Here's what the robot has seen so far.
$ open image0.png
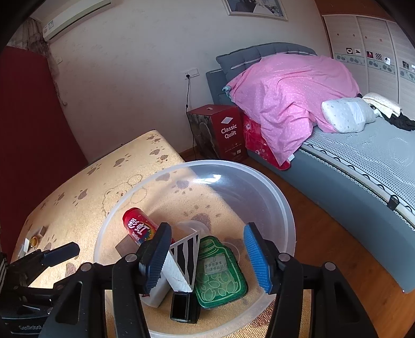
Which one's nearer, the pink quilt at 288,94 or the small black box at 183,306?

the small black box

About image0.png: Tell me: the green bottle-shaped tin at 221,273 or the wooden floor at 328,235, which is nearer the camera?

the green bottle-shaped tin

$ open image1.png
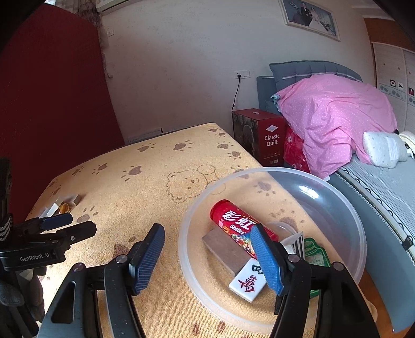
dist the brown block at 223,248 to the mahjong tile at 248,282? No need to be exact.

around 5 cm

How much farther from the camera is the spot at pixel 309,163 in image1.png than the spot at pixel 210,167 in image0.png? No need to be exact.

79 cm

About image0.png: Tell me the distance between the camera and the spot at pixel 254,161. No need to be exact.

around 144 cm

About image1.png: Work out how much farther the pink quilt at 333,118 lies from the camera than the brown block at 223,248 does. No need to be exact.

around 59 cm

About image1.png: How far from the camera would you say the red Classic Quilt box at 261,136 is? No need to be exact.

around 127 cm

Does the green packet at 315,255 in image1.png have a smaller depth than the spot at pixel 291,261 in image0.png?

no

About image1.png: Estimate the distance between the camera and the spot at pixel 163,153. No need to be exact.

around 43 cm

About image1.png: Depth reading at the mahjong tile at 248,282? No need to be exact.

around 12 cm

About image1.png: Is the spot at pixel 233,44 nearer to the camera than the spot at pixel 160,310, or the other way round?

the spot at pixel 160,310

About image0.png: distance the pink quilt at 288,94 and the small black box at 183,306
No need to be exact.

around 105 cm

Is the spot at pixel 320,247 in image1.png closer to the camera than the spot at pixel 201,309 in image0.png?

no

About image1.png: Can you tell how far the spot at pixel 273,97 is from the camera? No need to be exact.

around 138 cm

